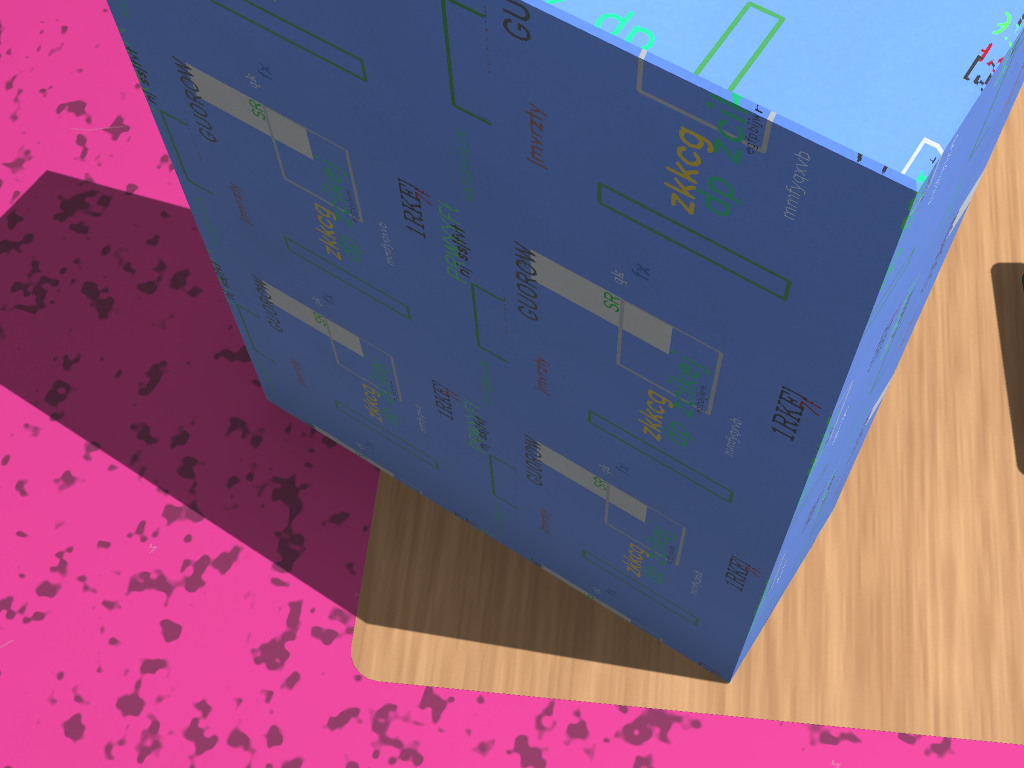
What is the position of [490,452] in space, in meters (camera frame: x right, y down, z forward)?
(-0.005, 0.015, 0.320)

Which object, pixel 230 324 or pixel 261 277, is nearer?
pixel 261 277

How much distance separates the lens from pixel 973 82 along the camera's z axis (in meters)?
0.17

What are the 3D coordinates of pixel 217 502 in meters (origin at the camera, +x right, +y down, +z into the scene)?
(-0.078, 0.032, 0.378)

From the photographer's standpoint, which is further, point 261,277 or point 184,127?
point 261,277

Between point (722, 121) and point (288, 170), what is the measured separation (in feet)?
0.36

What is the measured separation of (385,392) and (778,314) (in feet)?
0.47

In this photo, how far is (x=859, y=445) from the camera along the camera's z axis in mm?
326

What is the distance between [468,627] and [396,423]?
0.06 m

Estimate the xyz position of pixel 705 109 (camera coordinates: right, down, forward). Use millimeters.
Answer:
(24, -34, 177)

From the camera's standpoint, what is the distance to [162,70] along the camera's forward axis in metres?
0.26

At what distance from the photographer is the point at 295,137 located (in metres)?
0.25

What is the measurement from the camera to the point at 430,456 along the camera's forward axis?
347 millimetres

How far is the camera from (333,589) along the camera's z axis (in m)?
0.37

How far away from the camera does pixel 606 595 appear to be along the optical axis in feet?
1.16

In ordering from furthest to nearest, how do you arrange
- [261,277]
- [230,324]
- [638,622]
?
[230,324], [638,622], [261,277]

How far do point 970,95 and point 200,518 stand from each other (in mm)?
257

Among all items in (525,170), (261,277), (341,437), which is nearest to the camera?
(525,170)

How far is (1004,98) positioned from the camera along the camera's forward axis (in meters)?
0.20

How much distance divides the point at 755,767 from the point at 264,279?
0.539ft

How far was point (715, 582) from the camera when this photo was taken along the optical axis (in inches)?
11.90

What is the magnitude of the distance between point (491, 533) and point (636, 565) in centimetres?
5.6

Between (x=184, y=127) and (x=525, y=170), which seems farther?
(x=184, y=127)
